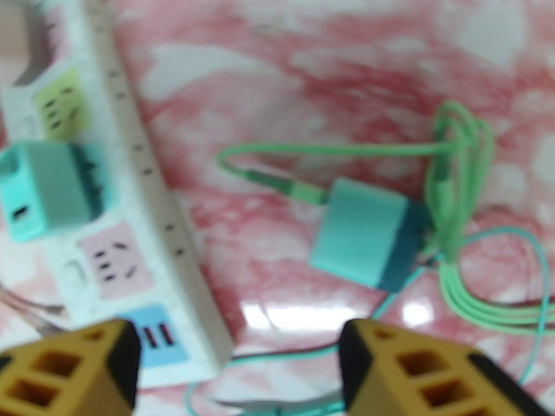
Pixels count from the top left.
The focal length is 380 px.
Which way would you flick the loose teal adapter, right or left from the camera's view, to shrink its gap to the pink plug near (3, 41)? -> left
If the photo were rotated 180 degrees, which side would the power strip end up on, left or right? -> right
In the camera image, with column numbers increasing leftward, does the power strip have a smaller or larger column number than the gripper? -> larger
In standard pixel coordinates, does the teal plug near (49, 191) have a larger x-coordinate than the loose teal adapter? -> no
